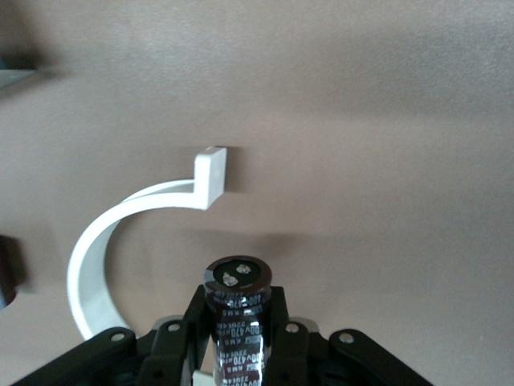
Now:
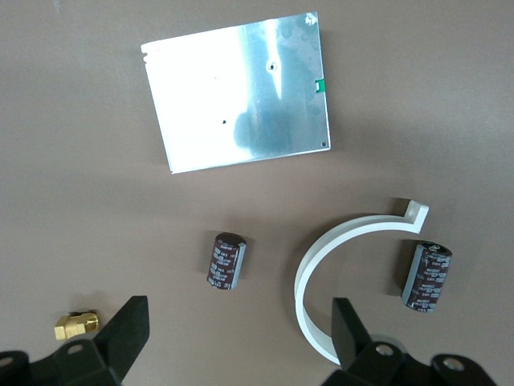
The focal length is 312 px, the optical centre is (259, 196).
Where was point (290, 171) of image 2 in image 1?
[14, 129]
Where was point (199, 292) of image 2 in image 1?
out of view
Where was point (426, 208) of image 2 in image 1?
[205, 160]
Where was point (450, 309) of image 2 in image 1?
[345, 321]
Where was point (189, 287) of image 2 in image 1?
out of view
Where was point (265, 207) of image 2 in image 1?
[11, 191]
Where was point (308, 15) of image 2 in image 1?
out of view
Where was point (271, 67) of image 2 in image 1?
out of view
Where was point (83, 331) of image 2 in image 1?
out of view
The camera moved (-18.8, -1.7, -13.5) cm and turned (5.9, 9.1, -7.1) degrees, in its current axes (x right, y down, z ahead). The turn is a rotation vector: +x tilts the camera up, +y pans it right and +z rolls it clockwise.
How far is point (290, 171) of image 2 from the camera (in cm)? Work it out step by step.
In image 1: (14, 129)
Lens distortion: small
With the camera's turn undone = (14, 129) rotated by (-5.9, -9.1, 7.1) degrees = (-60, 118)
Parallax in x = -60 - 290 = -350 px
Pixels from centre = -60 - 259 = -319 px
Depth = (focal length · move right - pixels from centre · move ahead) / parallax = (312 · (-18.8) - (-319) · (-13.5)) / (-350) = (-5865.6 - 4306.5) / (-350) = -10172.1 / (-350) = 29.1 cm
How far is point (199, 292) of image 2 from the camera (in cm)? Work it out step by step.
In image 1: out of view, so can't triangulate
Depth by eye ≈ 32.9 cm
